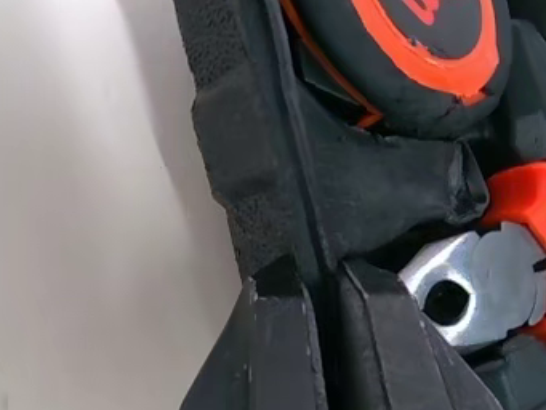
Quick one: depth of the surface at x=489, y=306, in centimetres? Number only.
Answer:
11.6
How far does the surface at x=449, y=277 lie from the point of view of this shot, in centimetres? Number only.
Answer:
11.2
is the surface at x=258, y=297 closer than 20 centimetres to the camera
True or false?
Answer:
True.
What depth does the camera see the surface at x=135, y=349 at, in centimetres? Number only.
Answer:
11.0
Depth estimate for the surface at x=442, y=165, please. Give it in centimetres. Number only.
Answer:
12.0
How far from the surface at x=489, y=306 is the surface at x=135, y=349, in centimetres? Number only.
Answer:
6.4
